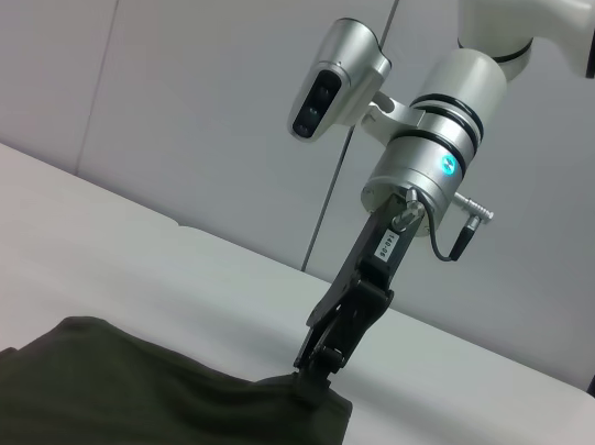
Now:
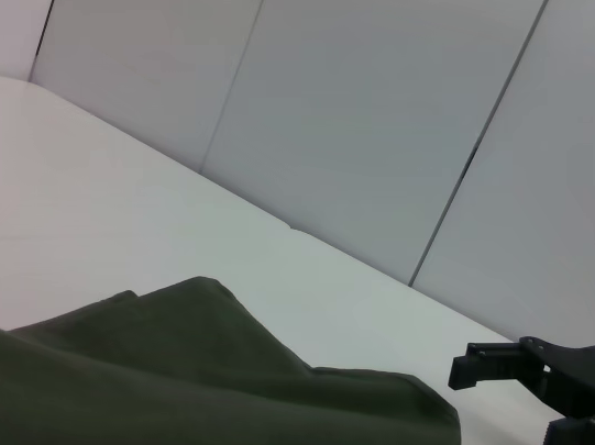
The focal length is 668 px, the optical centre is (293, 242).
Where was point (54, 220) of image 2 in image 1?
out of view
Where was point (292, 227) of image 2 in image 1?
[180, 224]
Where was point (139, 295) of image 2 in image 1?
[23, 340]
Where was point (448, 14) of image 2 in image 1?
[312, 2]
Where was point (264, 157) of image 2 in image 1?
[143, 154]
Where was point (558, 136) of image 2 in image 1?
hidden
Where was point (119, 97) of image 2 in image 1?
out of view
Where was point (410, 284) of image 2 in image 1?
[303, 268]
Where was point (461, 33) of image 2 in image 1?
[326, 20]
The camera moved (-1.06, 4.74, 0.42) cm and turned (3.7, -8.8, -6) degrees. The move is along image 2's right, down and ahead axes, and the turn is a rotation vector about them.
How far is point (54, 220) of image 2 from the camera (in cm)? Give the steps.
Same point in image 1: out of view, so can't triangulate
Estimated depth ≈ 59.6 cm
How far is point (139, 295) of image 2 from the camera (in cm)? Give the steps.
Same point in image 1: (23, 340)
Lens distortion: small
Corrected for the turn = (23, 340) rotated by (-3.7, 8.8, 6) degrees = (124, 356)
Disparity in y = 356 - 295 = 61 px
Pixels from centre = 356 - 242 = 114 px
Depth = (focal length * move down - pixels from centre * move ahead) / disparity = (668 * 4.74 - 114 * 0.42) / 61 = (3166.32 - 47.88) / 61 = 3118.44 / 61 = 51.1 cm
